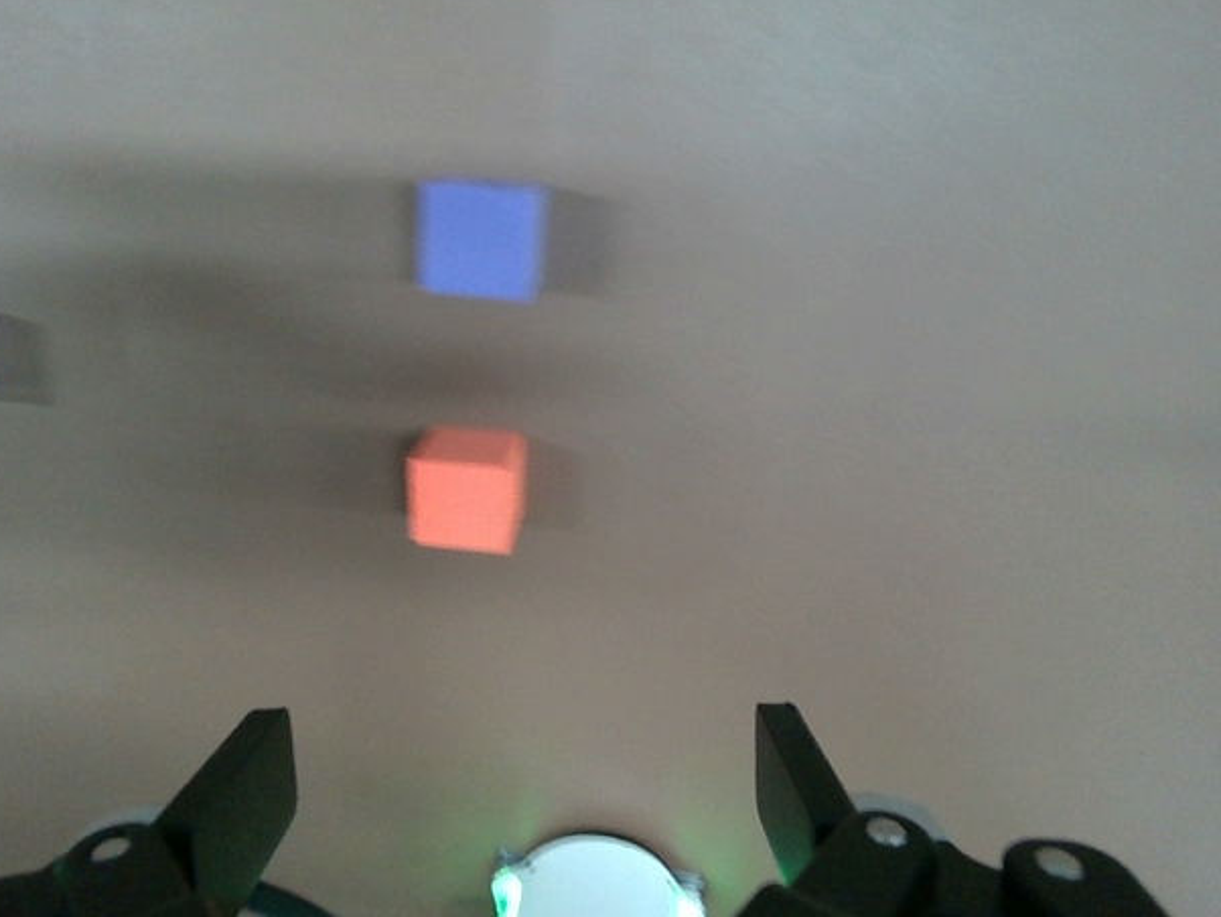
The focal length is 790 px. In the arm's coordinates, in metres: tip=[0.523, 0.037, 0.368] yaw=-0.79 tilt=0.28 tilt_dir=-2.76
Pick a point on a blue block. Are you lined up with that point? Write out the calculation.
Blue block: pixel (479, 228)
Where the gripper would land: (617, 317)
Gap right in the image ≈ -0.072 m
Gap up in the image ≈ 0.063 m
Image right, in the arm's axes = (cos(yaw), sin(yaw)) = (cos(-0.79), sin(-0.79)) = (0.704, -0.710)
Image up, in the arm's axes = (-sin(yaw), cos(yaw)) = (0.710, 0.704)
Move = gap right * image right + gap up * image up = -0.072 * (0.704, -0.710) + 0.063 * (0.710, 0.704) = (-0.006, 0.095) m
Target = tip + move = (0.523, 0.037) + (-0.006, 0.095) = (0.517, 0.132) m
Length of the move = sqrt((-0.006)^2 + 0.095^2) = 0.095 m
Lined up (within 0.02 m)? 0.095 >= 0.02, so no
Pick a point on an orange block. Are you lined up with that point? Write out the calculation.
Orange block: pixel (465, 471)
Where the gripper would land: (617, 317)
Gap right in the image ≈ -0.091 m
Gap up in the image ≈ -0.086 m
Image right, in the arm's axes = (cos(yaw), sin(yaw)) = (cos(-0.79), sin(-0.79)) = (0.704, -0.710)
Image up, in the arm's axes = (-sin(yaw), cos(yaw)) = (0.710, 0.704)
Move = gap right * image right + gap up * image up = -0.091 * (0.704, -0.710) + (-0.086) * (0.710, 0.704) = (-0.125, 0.004) m
Target = tip + move = (0.523, 0.037) + (-0.125, 0.004) = (0.398, 0.041) m
Length of the move = sqrt((-0.125)^2 + 0.004^2) = 0.125 m
Lined up (within 0.02 m)? 0.125 >= 0.02, so no
